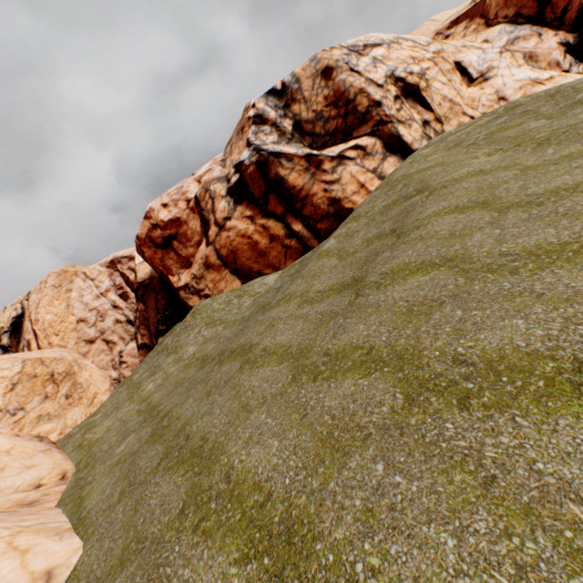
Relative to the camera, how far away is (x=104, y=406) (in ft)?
64.5

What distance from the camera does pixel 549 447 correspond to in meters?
2.77

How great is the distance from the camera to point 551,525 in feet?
7.57

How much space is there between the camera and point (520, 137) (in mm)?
12430

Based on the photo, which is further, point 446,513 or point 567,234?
point 567,234

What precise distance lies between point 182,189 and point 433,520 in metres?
29.2

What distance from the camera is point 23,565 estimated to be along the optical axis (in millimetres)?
6094

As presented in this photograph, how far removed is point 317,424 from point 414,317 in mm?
2809

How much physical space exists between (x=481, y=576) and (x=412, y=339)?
342 cm

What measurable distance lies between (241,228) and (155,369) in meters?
12.1

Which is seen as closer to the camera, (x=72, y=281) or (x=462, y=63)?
(x=462, y=63)

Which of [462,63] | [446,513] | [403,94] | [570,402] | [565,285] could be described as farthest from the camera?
[462,63]

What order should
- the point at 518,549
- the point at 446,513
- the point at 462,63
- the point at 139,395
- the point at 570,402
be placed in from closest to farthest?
the point at 518,549
the point at 446,513
the point at 570,402
the point at 139,395
the point at 462,63

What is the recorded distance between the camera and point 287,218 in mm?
22062

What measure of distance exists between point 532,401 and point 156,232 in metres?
29.8

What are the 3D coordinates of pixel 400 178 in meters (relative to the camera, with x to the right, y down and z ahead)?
(6.03, -6.29, 16.16)

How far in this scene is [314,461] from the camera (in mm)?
4152

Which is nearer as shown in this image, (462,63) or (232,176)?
(232,176)

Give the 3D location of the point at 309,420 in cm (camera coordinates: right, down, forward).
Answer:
(31, 224, 507)

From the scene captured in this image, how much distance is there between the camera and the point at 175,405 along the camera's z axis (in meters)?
11.1

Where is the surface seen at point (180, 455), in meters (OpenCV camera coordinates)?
(-2.63, 3.88, 6.91)

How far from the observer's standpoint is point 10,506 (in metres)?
10.1

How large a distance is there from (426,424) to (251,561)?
2.65m
